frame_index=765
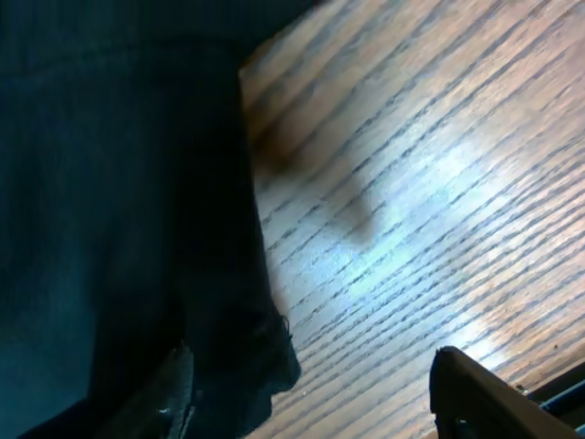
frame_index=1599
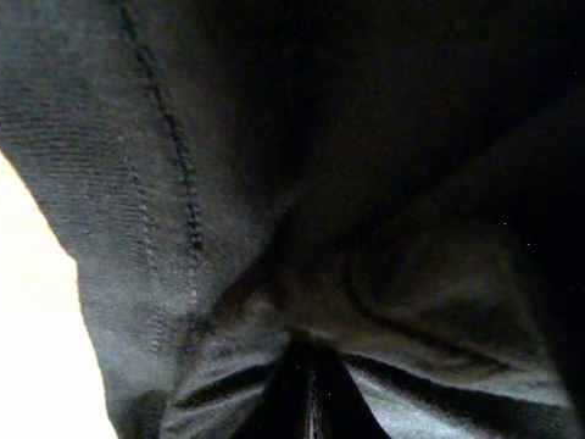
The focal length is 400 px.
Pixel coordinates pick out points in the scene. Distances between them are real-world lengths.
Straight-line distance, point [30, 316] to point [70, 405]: 0.082 meters.
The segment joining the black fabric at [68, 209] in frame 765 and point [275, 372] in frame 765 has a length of 0.081 meters.
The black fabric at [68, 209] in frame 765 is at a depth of 0.107 meters.
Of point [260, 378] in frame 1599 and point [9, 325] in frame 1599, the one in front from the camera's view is point [260, 378] in frame 1599.
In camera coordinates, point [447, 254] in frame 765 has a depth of 0.123 meters.
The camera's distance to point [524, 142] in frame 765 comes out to 0.109 meters.
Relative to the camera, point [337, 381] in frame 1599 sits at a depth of 0.071 meters.
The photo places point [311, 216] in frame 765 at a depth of 0.114 meters.
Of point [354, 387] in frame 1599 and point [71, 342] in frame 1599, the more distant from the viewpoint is point [71, 342] in frame 1599.
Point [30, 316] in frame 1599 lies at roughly 0.126 meters from the camera.
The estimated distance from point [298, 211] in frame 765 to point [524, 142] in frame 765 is 0.067 meters.
